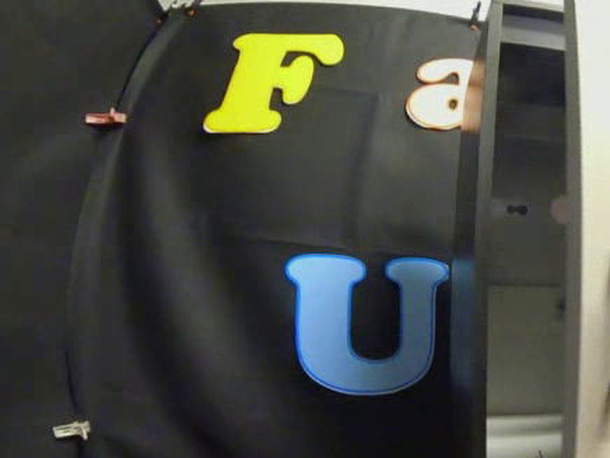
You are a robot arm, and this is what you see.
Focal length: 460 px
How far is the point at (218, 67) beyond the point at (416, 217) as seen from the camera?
About 6.2 inches.
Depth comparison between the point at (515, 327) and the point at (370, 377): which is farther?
The point at (370, 377).
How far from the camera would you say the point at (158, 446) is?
About 34.9 inches.
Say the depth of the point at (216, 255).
About 37.2 inches.
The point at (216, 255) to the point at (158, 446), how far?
About 19.4 inches.
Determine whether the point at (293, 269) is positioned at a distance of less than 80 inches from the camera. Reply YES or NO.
YES.
